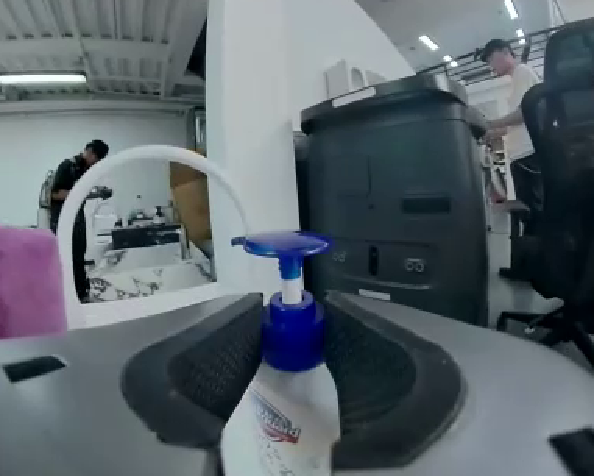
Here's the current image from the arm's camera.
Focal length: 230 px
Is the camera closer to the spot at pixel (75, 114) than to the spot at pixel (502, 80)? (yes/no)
yes
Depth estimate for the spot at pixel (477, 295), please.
The image puts the spot at pixel (477, 295) at a depth of 0.57 m.
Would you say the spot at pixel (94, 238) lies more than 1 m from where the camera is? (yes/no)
yes
